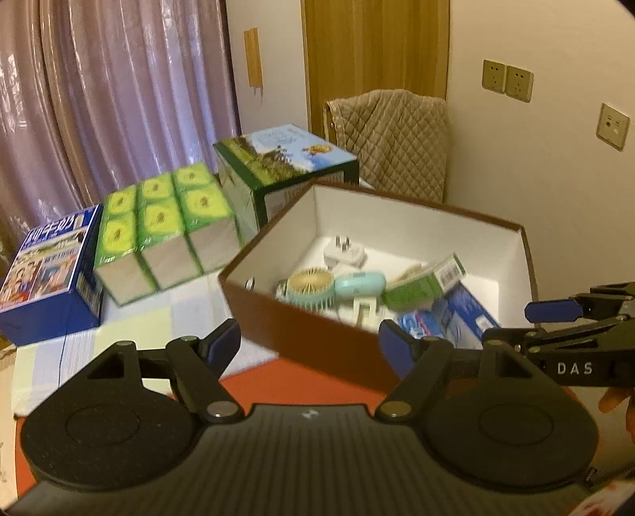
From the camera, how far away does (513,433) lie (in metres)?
0.043

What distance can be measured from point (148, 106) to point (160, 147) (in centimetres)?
21.7

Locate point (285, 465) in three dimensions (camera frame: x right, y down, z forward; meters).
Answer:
(-0.004, 0.039, 0.044)

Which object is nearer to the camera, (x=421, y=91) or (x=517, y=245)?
(x=517, y=245)

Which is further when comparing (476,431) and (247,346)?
(247,346)

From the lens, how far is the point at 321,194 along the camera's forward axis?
47.3cm

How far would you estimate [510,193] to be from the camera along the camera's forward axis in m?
0.727

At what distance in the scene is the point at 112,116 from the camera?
1045 mm

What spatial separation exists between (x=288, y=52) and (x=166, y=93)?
770mm

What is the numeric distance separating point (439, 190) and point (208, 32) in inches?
47.19

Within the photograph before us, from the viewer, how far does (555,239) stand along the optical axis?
2.048ft

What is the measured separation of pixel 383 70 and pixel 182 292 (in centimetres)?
71.0

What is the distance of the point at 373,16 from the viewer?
21.70 inches

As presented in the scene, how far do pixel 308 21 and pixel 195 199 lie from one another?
46.8 cm

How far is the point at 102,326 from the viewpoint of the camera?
0.385 meters

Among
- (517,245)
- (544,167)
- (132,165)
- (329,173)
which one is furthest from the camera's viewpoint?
(132,165)

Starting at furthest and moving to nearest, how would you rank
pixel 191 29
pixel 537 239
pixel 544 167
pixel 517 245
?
pixel 191 29
pixel 537 239
pixel 544 167
pixel 517 245

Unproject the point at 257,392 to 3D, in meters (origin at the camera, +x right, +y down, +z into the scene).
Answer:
(-0.062, 0.166, 0.319)

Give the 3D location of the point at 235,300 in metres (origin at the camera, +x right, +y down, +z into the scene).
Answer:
(-0.080, 0.053, 0.312)

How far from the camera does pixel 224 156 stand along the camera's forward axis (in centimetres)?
54.1

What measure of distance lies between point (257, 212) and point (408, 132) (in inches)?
20.69

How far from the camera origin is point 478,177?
818 mm

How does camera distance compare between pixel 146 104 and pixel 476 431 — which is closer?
pixel 476 431
